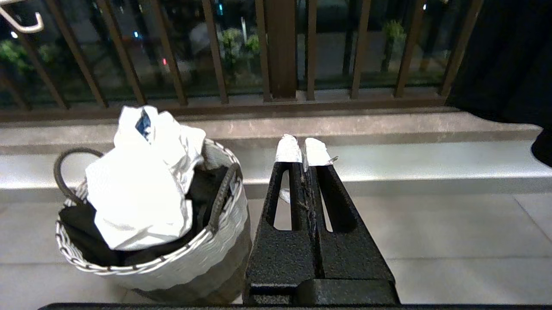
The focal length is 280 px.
<question>Along the viewing direction, how far away is the point at [35, 57]?</question>
<answer>0.75 meters.</answer>
<question>Camera-to-point at [249, 138] range?</question>
<answer>0.78 meters.</answer>
<question>distance camera the point at [208, 296]</question>
<answer>0.61 meters.</answer>
<question>how about the point at [513, 235], is it farther than 2 meters from the camera
True or false?</question>
<answer>False.</answer>
<question>What depth would a depth sensor at the camera report for the point at [377, 110]?</question>
<answer>0.80 meters.</answer>
<question>Camera-to-point at [62, 13] range?</question>
<answer>0.69 meters.</answer>
<question>camera to the point at [461, 149] distance pls</question>
<answer>0.81 meters.</answer>
<question>how far between the point at [377, 110] and the point at [461, 149]</question>
<answer>0.28 meters.</answer>
